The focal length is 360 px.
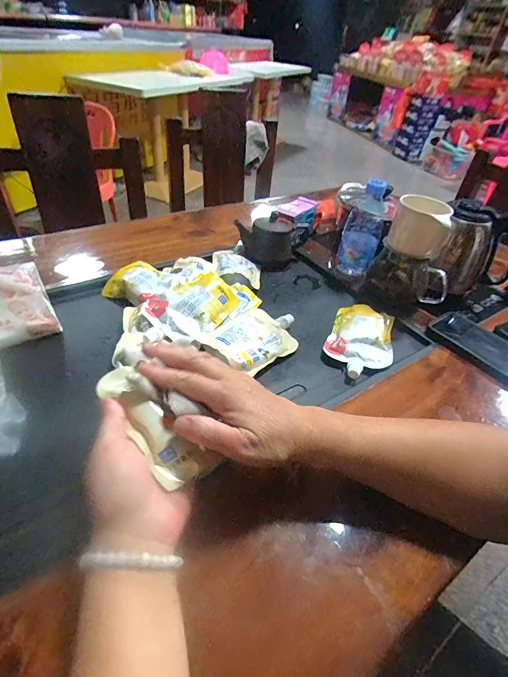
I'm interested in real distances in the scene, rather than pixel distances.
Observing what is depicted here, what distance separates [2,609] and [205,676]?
15.4 cm

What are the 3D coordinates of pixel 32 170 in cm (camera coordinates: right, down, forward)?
(-58.8, -44.6, 95.1)

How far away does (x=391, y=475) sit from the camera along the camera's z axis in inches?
12.16

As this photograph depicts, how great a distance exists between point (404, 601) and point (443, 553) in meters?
0.053

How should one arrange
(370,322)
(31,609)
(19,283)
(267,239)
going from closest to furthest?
(31,609), (19,283), (370,322), (267,239)

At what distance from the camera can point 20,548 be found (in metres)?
0.297

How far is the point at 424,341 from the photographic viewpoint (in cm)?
54.6

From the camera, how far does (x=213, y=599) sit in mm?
273

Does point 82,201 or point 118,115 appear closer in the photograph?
point 82,201

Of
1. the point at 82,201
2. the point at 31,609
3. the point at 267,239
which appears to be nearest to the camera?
the point at 31,609

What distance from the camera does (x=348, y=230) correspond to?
25.35 inches

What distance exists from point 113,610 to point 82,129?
1.063 meters

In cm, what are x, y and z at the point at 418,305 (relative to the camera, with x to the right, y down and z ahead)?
(27.1, -5.5, 59.1)

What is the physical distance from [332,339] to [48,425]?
37.4 cm

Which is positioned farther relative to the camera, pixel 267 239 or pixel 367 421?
pixel 267 239

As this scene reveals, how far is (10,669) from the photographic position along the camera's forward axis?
0.237 metres

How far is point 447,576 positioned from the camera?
0.291 meters

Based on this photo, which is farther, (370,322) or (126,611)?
(370,322)

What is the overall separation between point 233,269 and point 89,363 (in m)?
0.257

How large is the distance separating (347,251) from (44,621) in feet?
1.955

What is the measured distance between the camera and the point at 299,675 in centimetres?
24.8

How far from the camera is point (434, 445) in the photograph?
30.6 cm

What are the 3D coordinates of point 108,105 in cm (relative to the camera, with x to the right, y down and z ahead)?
(-92.8, -148.7, 228.4)
